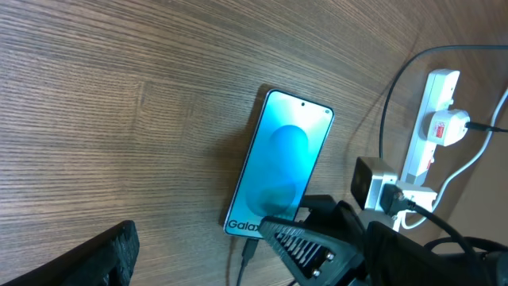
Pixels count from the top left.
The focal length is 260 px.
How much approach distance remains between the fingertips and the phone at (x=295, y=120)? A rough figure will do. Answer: Still 15 centimeters.
